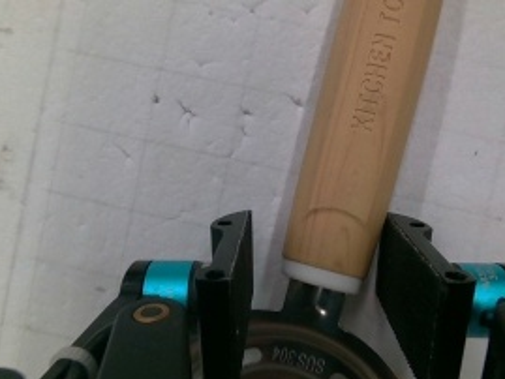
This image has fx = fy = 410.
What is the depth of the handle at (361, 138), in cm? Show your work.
Physical span: about 2.2 cm
Opposite edges: (312, 126), (403, 149)
Span in the image = sqrt((403 - 312)^2 + (149 - 126)^2) = 94 px
Depth = focal length * physical span / span in the image = 410 * 2.2 / 94 = 9.6 cm
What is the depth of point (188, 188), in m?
0.112
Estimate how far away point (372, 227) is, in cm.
9.4
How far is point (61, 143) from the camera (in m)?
0.113
